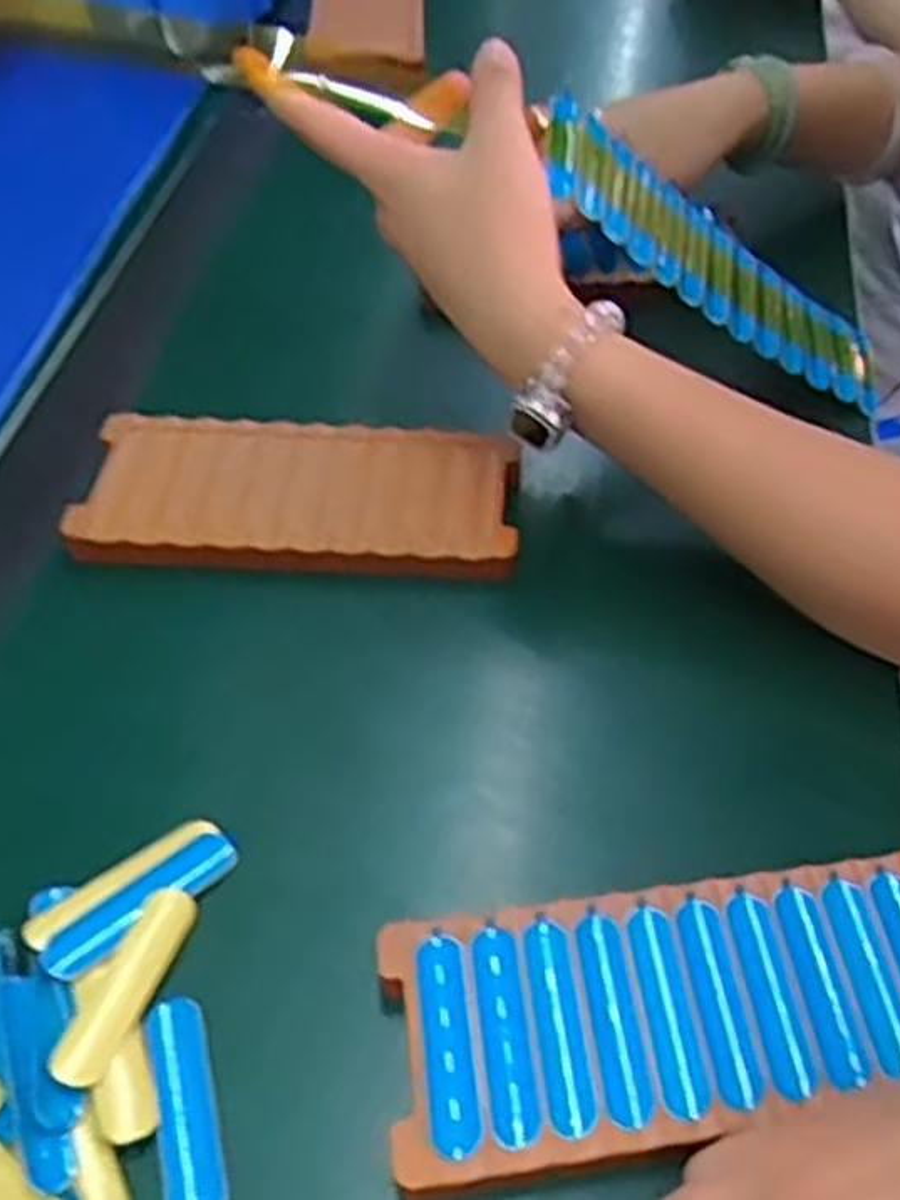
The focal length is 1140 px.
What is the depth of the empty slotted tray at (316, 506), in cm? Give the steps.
Edge pixels: (62, 514), (519, 535)
True span: about 18.7 cm
Apparent span = sqrt((519 - 62)^2 + (535 - 514)^2) = 457 px
Depth = focal length * true span / apparent span = 1140 * 18.7 / 457 = 46.6 cm
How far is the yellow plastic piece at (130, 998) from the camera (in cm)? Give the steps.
Edge pixels: (173, 888), (62, 1084)
True span: about 6.6 cm
Apparent span = sqrt((173 - 62)^2 + (1084 - 888)^2) = 225 px
Depth = focal length * true span / apparent span = 1140 * 6.6 / 225 = 33.4 cm
